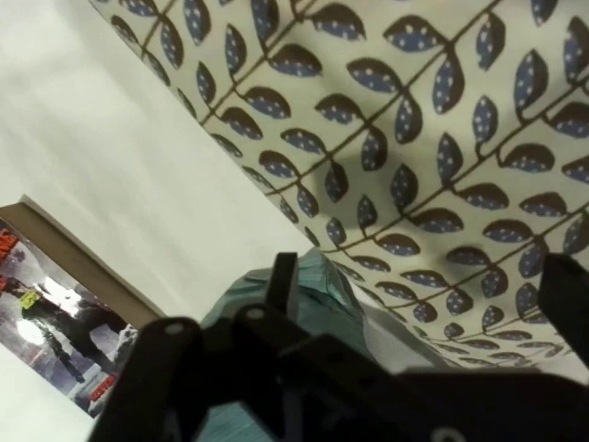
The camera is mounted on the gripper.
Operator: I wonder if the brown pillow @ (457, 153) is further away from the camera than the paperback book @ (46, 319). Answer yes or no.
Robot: No.
